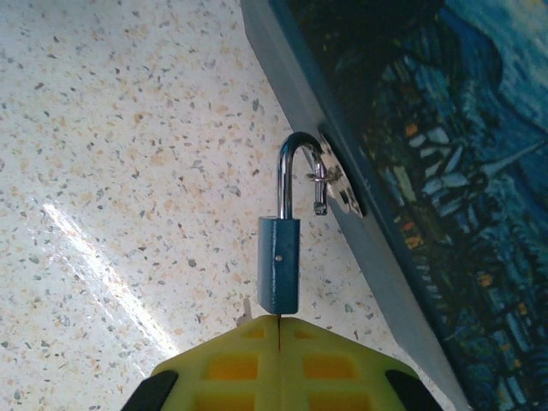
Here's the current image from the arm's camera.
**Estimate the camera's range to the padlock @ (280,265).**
About 8 centimeters from the camera.

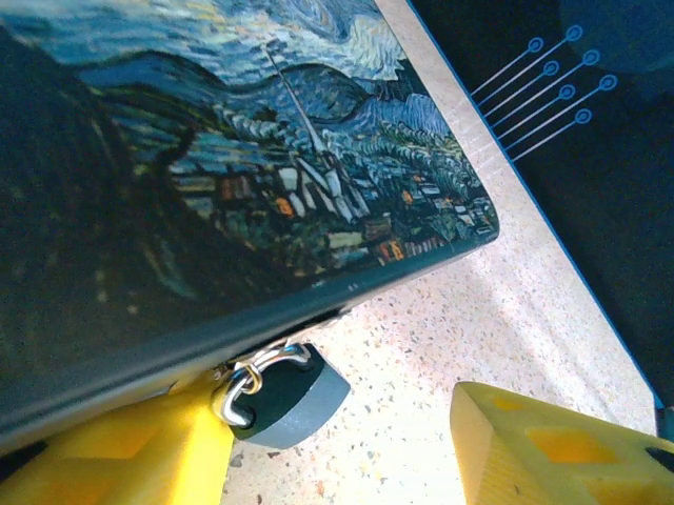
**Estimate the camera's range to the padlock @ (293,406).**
About 8 centimeters from the camera.

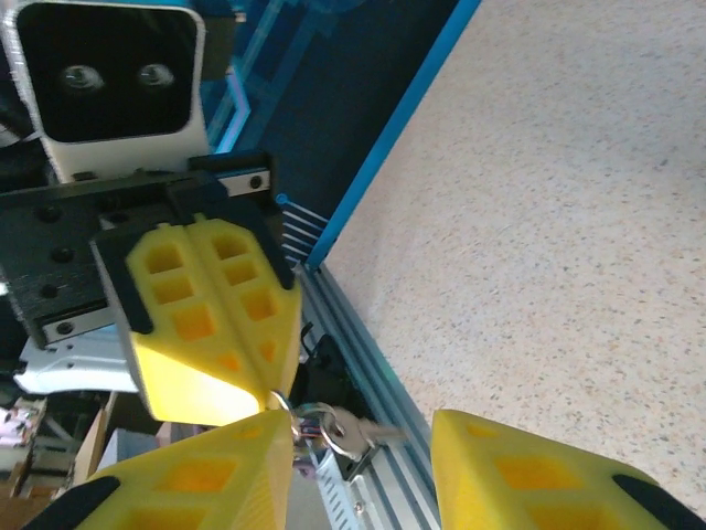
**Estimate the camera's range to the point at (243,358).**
About 12 centimeters from the camera.

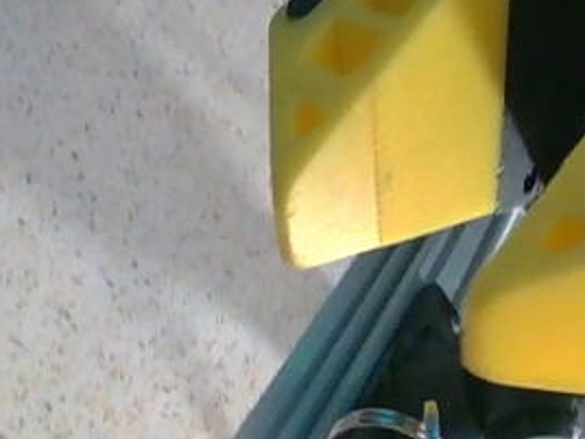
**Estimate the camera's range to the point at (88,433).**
About 37 centimeters from the camera.

